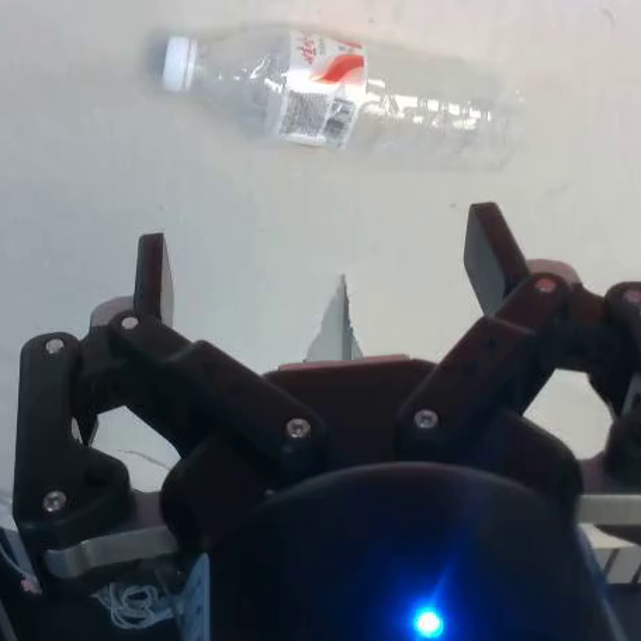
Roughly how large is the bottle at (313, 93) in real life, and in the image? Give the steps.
Real size ≈ 24.3 cm
Endpoints: (163, 69), (510, 125)
Apparent size = √((510 - 163)² + (125 - 69)²) = 351 px
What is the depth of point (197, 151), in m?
0.615
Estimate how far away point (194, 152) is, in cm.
61.6
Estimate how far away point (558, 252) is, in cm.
67.5
